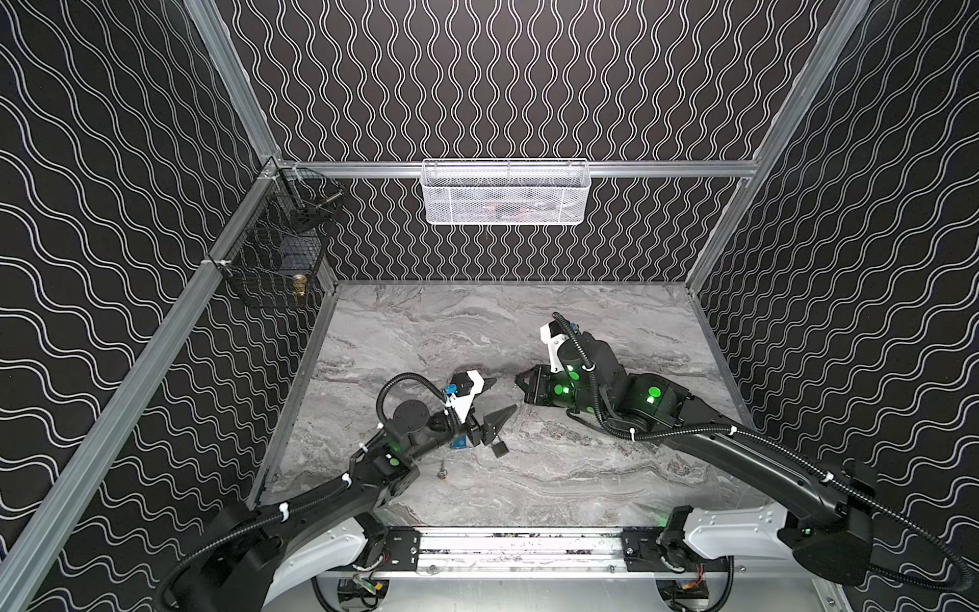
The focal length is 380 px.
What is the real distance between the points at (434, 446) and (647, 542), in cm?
47.7
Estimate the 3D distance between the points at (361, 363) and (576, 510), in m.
0.654
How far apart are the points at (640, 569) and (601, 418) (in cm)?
42.9
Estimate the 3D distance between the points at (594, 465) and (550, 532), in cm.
17.3
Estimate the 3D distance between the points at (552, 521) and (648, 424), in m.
0.430
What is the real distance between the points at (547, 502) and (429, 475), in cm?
26.7
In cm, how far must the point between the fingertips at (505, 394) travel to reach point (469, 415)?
10.4
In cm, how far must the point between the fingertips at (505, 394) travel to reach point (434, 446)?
16.4
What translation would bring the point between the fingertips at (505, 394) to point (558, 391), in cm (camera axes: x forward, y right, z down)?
-14.3, 7.7, -3.2
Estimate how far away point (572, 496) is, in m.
0.824
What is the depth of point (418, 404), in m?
0.610
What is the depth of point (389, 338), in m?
1.098
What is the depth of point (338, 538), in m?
0.596
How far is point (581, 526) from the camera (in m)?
0.794
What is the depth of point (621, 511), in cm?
80.9
